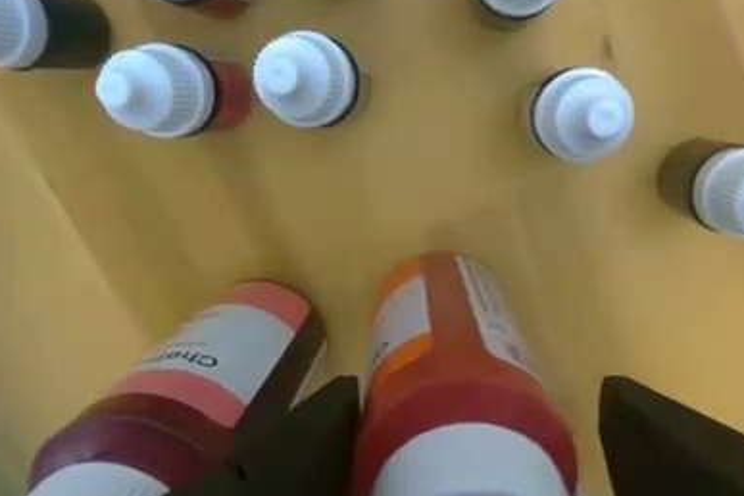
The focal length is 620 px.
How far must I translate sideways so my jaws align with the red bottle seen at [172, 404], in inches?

left 2.1 inches

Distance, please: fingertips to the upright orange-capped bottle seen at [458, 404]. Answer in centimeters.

2.6 centimeters

